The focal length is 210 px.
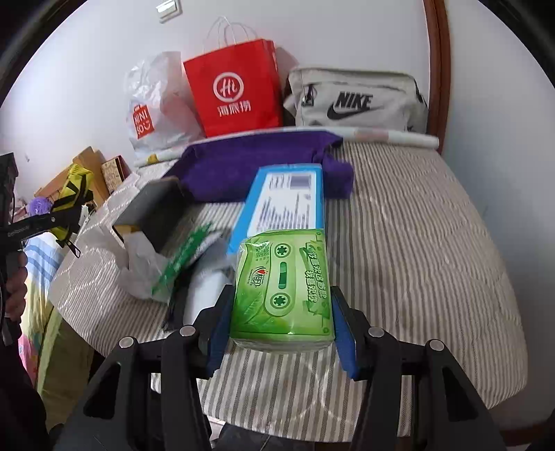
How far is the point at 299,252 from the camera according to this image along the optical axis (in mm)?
124

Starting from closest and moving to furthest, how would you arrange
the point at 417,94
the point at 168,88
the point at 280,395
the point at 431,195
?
the point at 280,395
the point at 431,195
the point at 417,94
the point at 168,88

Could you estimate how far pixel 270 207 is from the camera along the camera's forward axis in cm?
22.2

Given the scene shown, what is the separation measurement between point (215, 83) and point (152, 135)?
0.781 ft

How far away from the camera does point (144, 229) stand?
0.837 feet

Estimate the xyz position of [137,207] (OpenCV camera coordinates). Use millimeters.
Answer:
(-219, -42, 270)

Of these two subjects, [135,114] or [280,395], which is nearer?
[280,395]

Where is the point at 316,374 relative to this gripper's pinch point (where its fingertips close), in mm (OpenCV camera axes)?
(30, 86, 30)

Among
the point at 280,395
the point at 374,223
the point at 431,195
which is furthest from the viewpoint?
the point at 431,195

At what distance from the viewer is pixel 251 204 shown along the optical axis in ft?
0.769

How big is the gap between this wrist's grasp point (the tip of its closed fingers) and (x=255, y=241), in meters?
0.038

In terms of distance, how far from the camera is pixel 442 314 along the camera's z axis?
0.554 feet

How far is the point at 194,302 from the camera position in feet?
0.614

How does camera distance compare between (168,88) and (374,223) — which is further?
(168,88)

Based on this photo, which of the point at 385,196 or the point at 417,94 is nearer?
the point at 385,196

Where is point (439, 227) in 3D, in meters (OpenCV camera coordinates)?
(0.227, -0.012, 0.246)

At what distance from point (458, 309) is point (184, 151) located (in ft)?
2.025

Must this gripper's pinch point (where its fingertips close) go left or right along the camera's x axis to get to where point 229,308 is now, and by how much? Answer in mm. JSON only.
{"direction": "left", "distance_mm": 27}

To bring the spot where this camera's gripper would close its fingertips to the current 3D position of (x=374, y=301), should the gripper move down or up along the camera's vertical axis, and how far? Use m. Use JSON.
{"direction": "down", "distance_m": 0.031}

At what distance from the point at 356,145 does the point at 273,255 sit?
16.52 inches

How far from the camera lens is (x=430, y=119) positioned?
0.491 meters

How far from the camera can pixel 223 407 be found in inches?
5.64

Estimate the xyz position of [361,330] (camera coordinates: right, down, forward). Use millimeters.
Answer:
(32, 38, 76)

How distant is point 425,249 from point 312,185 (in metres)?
0.167

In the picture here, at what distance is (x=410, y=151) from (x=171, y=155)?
635mm

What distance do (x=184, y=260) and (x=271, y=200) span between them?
0.116 metres

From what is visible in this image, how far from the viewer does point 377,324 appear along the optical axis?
17.9cm
